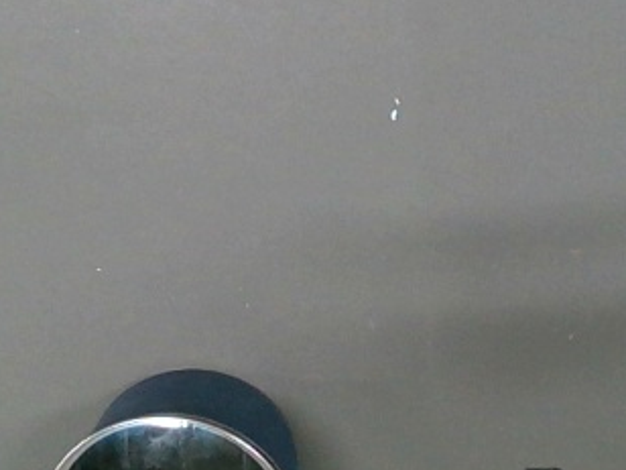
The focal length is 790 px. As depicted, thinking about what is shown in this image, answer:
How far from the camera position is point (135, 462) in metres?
0.527

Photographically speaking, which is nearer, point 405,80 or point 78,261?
point 405,80

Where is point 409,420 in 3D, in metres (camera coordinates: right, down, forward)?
(0.073, 0.140, 0.596)

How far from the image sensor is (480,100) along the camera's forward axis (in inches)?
21.05

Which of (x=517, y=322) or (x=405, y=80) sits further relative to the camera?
(x=517, y=322)

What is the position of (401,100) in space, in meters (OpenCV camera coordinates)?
(0.061, -0.092, 0.537)

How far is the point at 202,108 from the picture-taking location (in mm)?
544

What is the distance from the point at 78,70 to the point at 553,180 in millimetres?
337

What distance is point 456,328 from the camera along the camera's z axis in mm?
576

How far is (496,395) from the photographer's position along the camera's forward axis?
58.8 cm

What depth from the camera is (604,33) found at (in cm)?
52.0

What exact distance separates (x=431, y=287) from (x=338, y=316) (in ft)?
0.233

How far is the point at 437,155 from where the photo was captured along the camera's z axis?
0.546 m

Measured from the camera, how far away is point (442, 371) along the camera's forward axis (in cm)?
58.5

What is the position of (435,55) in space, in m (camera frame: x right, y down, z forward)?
(0.083, -0.121, 0.529)

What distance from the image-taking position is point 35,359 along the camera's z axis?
59.5cm

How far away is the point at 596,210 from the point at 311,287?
0.690 feet

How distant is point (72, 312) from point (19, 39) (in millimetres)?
195

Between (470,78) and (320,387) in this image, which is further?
(320,387)

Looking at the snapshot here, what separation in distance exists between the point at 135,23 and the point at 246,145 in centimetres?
11.0

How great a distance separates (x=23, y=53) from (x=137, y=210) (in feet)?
0.426
